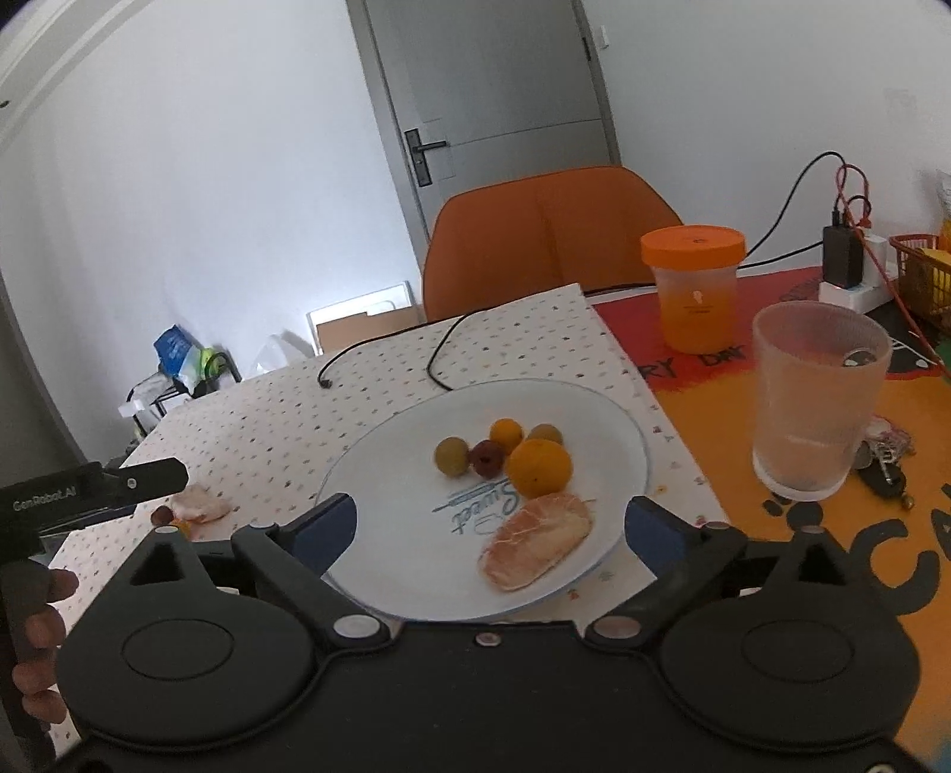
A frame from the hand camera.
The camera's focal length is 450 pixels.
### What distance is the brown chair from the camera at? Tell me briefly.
73.7 cm or so.

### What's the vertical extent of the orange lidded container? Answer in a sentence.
Its top is 10.4 cm up.

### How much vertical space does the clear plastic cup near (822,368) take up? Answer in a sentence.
Its top is 9.9 cm up.

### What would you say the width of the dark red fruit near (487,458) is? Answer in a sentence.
I'd estimate 2.4 cm.

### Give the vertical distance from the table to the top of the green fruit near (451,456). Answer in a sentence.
Its top is 3.2 cm up.

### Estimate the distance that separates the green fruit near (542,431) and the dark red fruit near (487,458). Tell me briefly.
Roughly 4.0 cm.

